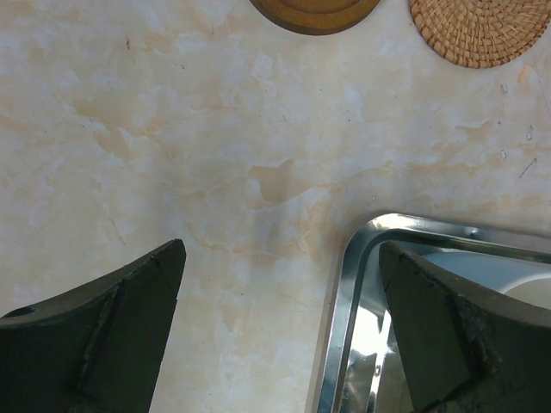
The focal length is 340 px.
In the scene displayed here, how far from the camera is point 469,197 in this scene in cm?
24.3

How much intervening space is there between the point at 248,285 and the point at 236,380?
0.069 m

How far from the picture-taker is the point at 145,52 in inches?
8.67

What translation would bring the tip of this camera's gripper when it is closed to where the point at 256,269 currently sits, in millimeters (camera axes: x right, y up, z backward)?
(-17, -24, -85)

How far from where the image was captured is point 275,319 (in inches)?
9.32

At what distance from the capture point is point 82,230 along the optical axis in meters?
0.223

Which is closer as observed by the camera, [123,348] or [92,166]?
[123,348]

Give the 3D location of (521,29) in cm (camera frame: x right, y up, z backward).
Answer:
(17.0, 12.5, -23.4)

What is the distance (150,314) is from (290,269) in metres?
0.134

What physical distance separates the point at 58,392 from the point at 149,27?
221mm

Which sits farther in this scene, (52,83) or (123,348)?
(52,83)

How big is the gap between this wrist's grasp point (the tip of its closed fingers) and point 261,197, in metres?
0.087

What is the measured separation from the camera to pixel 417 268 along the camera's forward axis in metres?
0.108

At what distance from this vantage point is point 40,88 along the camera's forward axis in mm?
216

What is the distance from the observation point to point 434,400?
0.318 ft

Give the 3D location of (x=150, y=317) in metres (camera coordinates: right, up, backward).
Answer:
(-0.043, -0.037, -0.112)

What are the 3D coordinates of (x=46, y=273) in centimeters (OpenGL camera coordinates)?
(-15.6, -4.4, -22.3)

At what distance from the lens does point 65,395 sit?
0.071 m

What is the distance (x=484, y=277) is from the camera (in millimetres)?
155

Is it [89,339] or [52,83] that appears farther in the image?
[52,83]

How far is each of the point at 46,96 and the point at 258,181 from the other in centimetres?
14.9

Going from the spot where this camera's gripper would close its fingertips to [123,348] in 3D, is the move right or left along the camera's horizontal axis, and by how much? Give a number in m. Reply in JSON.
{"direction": "left", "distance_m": 0.045}

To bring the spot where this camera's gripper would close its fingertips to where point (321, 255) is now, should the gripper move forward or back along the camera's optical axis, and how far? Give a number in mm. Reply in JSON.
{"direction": "forward", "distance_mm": 88}

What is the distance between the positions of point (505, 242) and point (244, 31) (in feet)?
0.772

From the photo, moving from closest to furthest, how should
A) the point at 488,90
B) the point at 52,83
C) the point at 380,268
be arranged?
the point at 380,268 < the point at 52,83 < the point at 488,90

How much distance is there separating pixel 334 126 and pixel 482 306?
175 millimetres

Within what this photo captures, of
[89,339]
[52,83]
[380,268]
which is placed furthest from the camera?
[52,83]
